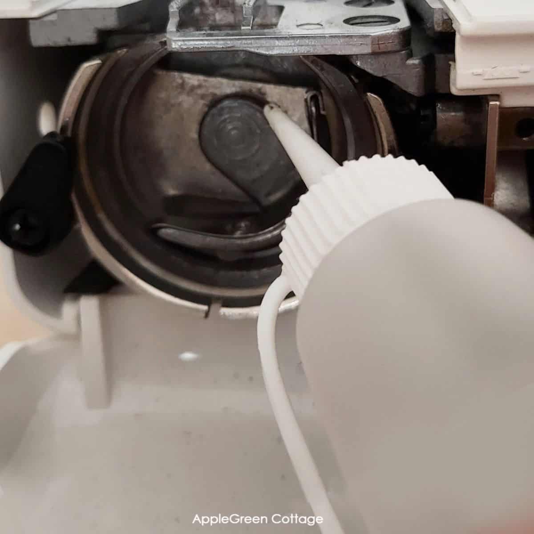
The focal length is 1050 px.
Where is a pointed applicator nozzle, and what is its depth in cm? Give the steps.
Pixel: (299, 147)
Opposite edges: (265, 106), (323, 176)
Size in pixels = sqrt((323 - 265)**2 + (176 - 106)**2) = 91 px
Physical size ~ 1.5 cm
Depth = focal length * physical size / size in pixels = 1050 * 1.5 / 91 = 17.3 cm
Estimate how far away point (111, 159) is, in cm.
23.4
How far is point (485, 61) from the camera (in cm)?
16.4
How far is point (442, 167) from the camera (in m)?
0.207
